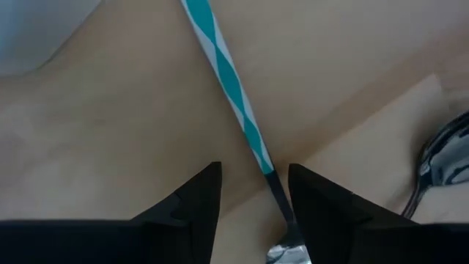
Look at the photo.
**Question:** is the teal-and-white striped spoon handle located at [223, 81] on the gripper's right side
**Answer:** No

